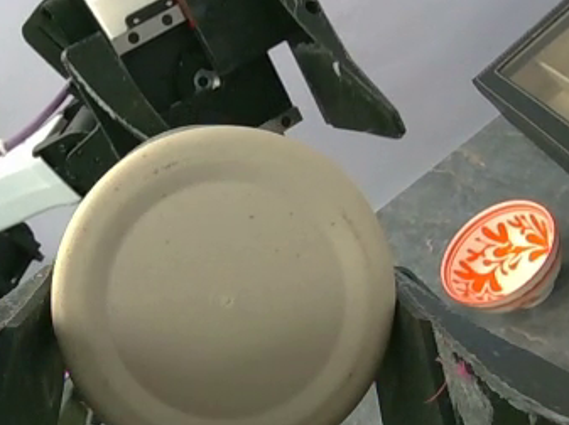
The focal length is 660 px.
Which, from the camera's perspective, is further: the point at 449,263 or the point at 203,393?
the point at 449,263

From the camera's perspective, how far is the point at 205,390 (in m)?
0.117

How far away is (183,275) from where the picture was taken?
0.115 m

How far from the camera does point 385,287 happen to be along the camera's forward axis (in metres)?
0.123

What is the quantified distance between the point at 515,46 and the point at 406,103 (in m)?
0.175

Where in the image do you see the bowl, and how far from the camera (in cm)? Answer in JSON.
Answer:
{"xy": [503, 255], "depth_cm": 65.8}

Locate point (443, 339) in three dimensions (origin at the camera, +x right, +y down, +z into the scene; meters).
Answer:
(0.023, 0.019, 0.101)

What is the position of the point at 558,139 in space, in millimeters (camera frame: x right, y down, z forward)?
(248, -68, 618)

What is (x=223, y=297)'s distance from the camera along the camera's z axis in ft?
0.381

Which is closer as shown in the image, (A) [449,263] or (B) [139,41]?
(B) [139,41]

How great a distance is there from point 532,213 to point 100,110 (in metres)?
0.448

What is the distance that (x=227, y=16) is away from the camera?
0.336m

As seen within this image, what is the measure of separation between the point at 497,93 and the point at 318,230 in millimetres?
668

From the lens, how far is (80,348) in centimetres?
11.4

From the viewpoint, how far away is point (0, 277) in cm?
60.2

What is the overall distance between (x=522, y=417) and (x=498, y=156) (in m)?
0.765

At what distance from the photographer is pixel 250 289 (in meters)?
0.117

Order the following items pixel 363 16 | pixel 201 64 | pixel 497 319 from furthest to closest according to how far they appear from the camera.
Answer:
pixel 363 16 > pixel 497 319 > pixel 201 64
